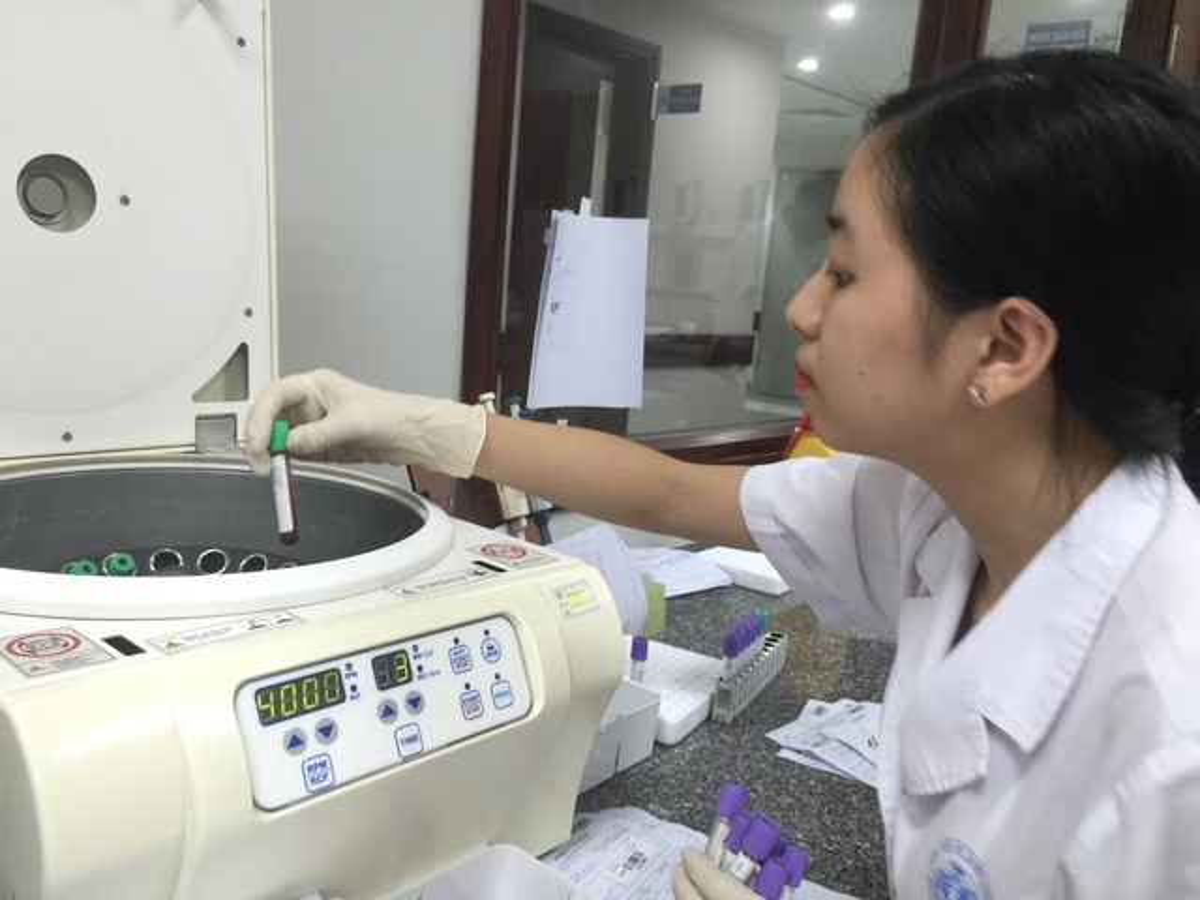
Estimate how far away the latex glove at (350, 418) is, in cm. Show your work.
Opposite edges: (246, 419), (485, 427)
Real span: about 15.8 cm
Apparent span = sqrt((485 - 246)^2 + (427 - 419)^2) = 239 px
Focal length: about 1000 px
Depth = focal length * real span / apparent span = 1000 * 15.8 / 239 = 66.1 cm
